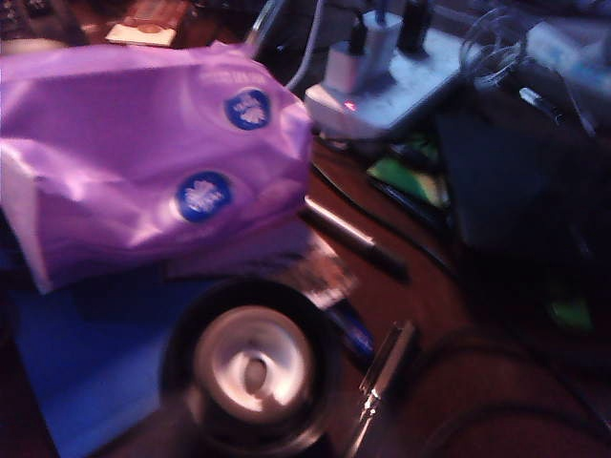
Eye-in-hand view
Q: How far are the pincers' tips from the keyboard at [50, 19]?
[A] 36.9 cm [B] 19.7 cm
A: [A]
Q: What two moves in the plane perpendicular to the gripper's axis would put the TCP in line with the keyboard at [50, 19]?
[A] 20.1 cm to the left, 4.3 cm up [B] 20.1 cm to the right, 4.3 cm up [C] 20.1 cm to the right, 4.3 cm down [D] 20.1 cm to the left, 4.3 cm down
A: [A]
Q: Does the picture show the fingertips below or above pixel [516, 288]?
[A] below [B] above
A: [A]
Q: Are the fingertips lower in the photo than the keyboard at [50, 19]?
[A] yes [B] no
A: [A]
